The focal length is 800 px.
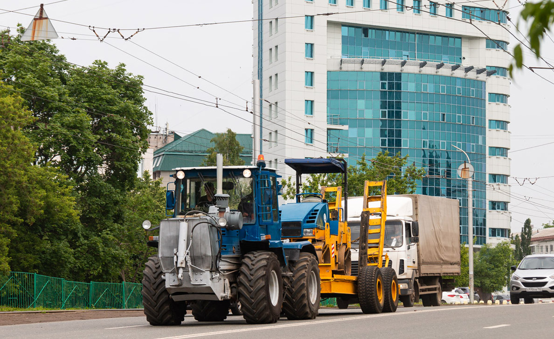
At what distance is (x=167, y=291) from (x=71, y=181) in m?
28.1

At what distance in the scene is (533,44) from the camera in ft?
11.2

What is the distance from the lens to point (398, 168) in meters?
58.6

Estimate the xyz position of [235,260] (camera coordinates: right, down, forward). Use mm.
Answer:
(-768, 1687, 14922)

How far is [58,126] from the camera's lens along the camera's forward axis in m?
40.5

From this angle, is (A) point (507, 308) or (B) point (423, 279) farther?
(B) point (423, 279)

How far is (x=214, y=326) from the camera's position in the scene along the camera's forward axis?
46.8ft

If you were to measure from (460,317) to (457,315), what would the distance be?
0.95m

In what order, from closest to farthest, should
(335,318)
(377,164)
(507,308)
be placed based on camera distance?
1. (335,318)
2. (507,308)
3. (377,164)

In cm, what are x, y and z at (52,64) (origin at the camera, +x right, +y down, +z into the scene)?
(-1228, -575, 4388)

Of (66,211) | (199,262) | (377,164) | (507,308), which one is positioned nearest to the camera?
(199,262)

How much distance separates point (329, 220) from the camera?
18.6 meters

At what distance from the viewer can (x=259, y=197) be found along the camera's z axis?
50.3 ft

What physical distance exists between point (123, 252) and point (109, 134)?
645 cm

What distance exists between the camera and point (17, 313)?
2103cm

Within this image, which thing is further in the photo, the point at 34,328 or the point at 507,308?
the point at 507,308

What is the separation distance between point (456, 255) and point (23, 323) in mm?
18229

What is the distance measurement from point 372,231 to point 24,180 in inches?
767

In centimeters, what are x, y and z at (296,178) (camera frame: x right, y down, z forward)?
(50, 23, 2027)

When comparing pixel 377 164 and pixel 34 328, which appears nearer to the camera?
pixel 34 328

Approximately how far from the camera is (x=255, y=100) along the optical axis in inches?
1268

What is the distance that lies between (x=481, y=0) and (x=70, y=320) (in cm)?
3793

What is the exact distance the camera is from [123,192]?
4578cm
